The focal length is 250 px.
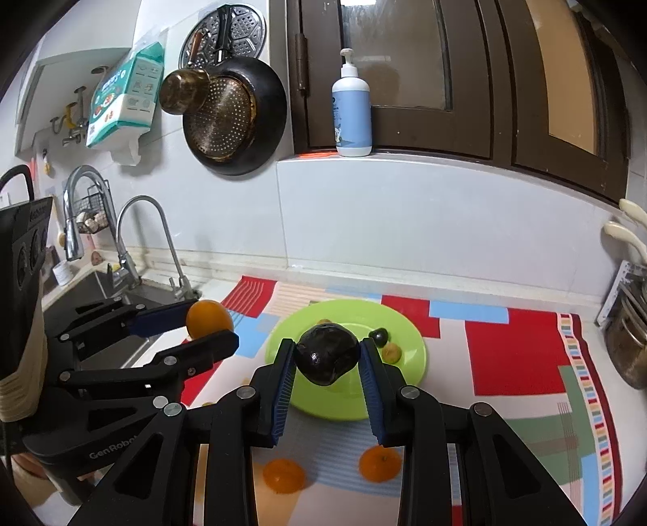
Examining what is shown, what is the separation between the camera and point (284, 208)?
0.431 metres

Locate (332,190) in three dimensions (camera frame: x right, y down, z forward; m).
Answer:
(0.008, -0.143, 0.389)

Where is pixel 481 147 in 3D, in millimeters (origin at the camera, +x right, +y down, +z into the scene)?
(268, -226, 328)

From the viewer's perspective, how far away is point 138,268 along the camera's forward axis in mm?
644

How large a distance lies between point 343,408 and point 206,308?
7.81 inches

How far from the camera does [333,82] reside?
342mm

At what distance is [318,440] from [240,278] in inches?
15.29

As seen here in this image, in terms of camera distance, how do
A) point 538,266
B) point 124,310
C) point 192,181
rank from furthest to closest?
1. point 192,181
2. point 538,266
3. point 124,310

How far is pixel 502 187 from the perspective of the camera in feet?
0.973

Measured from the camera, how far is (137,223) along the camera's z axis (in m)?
0.582

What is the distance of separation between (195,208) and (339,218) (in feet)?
1.088

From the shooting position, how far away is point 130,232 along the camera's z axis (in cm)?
61.8

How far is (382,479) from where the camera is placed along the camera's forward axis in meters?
0.174

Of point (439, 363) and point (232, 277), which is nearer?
point (439, 363)

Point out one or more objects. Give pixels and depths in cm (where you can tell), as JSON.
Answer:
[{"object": "small dark fruit", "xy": [379, 335]}, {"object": "small tan fruit", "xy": [392, 353], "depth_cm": 31.0}, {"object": "green plate", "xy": [408, 370]}]

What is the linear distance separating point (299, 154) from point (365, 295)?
0.289 metres

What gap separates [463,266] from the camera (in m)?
0.385

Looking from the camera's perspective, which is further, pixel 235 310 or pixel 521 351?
pixel 235 310
